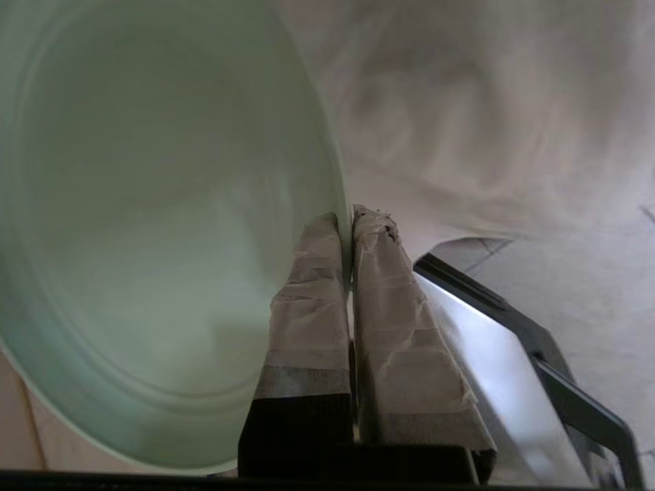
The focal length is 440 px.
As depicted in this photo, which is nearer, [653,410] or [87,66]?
[87,66]

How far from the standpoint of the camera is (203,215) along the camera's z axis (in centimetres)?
19.3

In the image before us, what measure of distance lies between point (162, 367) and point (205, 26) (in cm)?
15.2

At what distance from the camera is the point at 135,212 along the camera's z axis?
204 mm

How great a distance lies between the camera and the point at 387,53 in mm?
213

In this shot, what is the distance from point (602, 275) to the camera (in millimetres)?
614

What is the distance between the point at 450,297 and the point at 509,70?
0.301 meters

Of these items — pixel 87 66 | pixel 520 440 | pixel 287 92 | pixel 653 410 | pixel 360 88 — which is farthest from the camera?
pixel 653 410

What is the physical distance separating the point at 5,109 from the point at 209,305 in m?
0.125

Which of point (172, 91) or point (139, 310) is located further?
point (139, 310)

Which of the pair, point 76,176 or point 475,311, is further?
point 475,311

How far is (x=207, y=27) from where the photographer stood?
15.4 cm

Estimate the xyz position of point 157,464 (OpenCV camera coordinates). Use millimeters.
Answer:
(-71, 92, 179)

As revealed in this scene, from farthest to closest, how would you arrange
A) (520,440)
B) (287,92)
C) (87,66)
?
(520,440) > (87,66) > (287,92)

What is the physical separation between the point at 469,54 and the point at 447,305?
0.310 m

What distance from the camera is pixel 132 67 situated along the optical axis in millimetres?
176

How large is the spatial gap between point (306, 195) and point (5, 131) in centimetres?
14.5

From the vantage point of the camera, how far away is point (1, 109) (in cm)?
18.7

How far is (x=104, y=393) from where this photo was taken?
0.669 ft

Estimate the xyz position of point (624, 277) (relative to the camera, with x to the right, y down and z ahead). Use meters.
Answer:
(0.401, 0.044, 0.603)

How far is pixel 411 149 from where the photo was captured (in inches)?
9.87

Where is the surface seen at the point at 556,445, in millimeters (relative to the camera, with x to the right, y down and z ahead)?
(230, 201, 444)

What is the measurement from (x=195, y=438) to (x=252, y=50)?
0.522 ft
